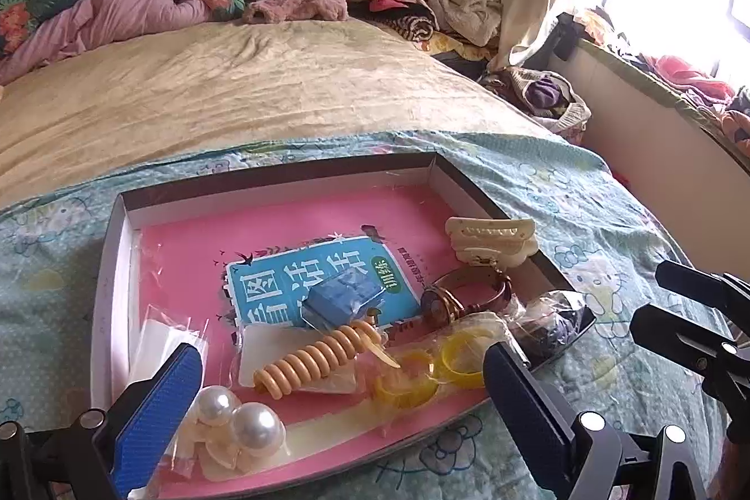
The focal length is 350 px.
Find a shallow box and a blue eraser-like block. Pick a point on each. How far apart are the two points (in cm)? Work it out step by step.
Shallow box: pixel (111, 253), depth ≈ 19.9 cm
Blue eraser-like block: pixel (344, 295), depth ≈ 19.4 cm
Offset across the image ≈ 15.9 cm
Depth offset = 19.9 − 19.4 = 0.5 cm
Straight-line distance = √(offset across the image² + depth offset²) = √(15.9² + 0.5²) = 15.9 cm
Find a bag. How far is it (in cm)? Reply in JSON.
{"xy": [431, 370], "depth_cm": 17.1}
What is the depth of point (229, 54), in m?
0.683
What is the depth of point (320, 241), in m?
0.267
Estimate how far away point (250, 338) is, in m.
0.198
